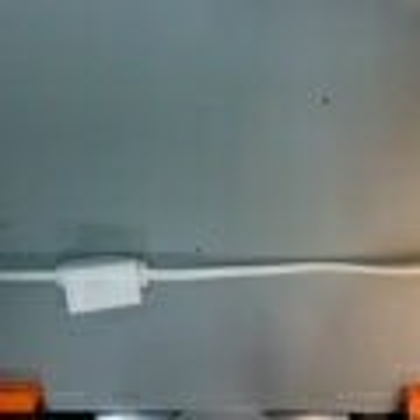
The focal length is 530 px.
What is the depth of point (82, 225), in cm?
34.1
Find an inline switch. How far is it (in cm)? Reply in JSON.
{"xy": [99, 281], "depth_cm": 32.8}
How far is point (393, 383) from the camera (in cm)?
38.3
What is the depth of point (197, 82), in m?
0.31
